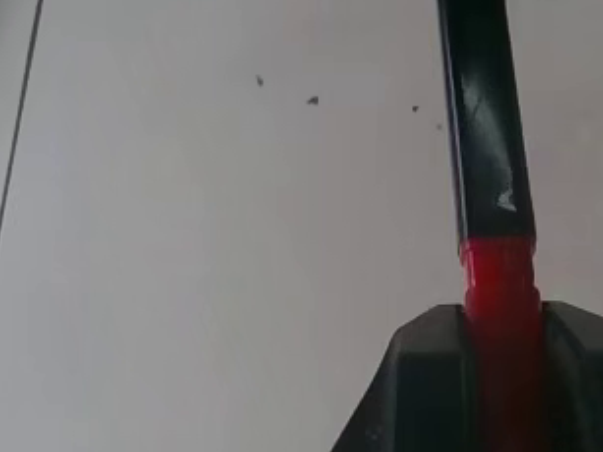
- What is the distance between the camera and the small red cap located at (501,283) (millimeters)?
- I'd say 91 millimeters.
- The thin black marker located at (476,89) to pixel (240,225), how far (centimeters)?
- 8.9 centimeters or so.
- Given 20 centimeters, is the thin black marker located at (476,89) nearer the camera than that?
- Yes.
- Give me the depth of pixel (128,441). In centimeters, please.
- 17.7 centimeters, roughly.
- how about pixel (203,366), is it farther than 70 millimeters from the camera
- Yes.
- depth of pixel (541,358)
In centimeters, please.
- Depth: 8.5 centimeters.
